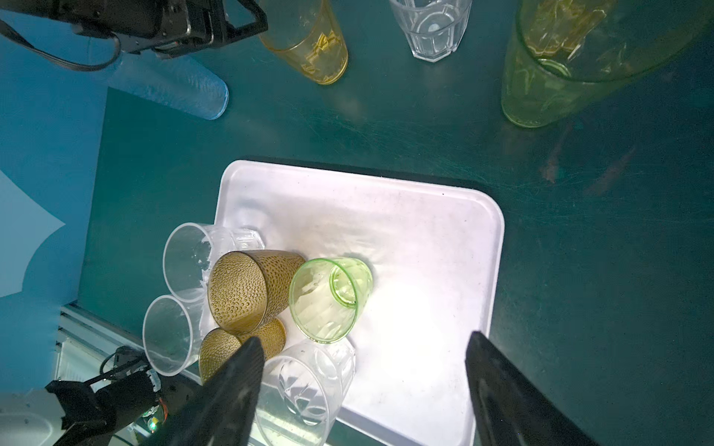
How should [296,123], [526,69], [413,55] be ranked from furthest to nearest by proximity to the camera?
1. [296,123]
2. [413,55]
3. [526,69]

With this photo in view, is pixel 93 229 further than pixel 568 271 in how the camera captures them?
Yes

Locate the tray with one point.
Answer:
[425, 216]

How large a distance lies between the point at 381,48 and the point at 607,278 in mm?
329

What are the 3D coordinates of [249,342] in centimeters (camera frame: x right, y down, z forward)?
(-3.7, 4.4, 8.5)

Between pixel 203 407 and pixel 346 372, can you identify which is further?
pixel 346 372

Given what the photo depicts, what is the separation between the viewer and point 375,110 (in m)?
0.316

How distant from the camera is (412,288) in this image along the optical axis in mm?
284

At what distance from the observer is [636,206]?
8.76 inches

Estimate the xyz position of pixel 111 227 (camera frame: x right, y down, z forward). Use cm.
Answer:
(-49.1, 4.2, 49.7)

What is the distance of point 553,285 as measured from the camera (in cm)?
24.0

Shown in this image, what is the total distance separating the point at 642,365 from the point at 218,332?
0.401m

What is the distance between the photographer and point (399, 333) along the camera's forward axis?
286mm

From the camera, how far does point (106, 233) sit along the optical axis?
50.1 centimetres

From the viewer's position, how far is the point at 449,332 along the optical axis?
26.7 cm

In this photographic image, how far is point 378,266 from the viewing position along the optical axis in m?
0.299

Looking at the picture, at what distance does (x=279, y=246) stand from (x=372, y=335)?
0.164 meters

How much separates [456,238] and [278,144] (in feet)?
0.877
